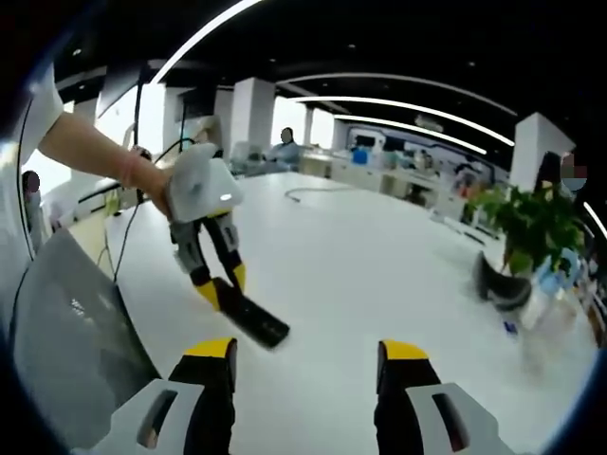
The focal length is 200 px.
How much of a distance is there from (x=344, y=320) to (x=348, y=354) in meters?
0.057

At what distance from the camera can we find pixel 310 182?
108.4 centimetres

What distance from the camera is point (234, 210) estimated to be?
23.17 inches

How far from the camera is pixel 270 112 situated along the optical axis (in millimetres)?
3428

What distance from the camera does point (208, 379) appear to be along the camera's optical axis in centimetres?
6.3

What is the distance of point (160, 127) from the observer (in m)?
2.430

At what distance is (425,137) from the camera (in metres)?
3.955

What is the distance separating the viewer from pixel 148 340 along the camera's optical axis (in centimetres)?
17.7

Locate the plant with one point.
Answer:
(526, 237)

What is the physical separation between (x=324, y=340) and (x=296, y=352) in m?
0.040

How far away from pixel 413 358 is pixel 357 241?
42.0 cm

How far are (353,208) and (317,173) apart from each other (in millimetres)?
2769

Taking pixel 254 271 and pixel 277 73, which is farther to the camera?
pixel 277 73

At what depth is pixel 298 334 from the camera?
0.237 m

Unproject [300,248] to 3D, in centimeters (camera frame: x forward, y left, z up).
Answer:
(42.5, 1.0, -0.9)

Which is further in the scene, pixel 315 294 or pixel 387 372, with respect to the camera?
pixel 315 294

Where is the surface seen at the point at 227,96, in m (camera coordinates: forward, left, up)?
(3.152, 1.642, 3.144)

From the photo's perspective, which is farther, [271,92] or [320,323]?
[271,92]
